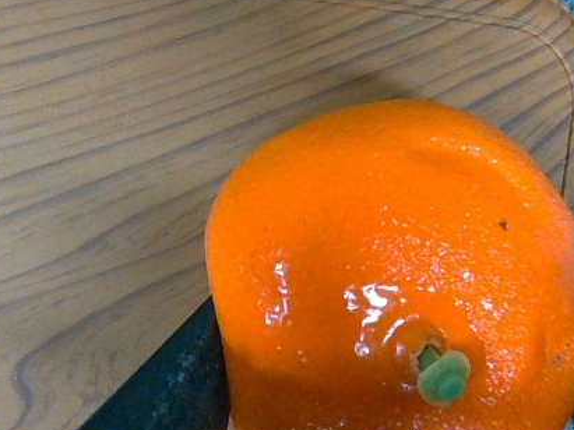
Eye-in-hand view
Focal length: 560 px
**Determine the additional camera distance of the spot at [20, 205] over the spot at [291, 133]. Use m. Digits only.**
0.045

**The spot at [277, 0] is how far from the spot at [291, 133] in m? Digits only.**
0.055

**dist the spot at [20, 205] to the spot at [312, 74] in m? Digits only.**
0.076

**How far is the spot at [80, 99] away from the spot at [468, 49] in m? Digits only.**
0.093

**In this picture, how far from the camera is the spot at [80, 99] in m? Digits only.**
0.136

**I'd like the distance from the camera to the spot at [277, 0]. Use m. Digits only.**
0.133

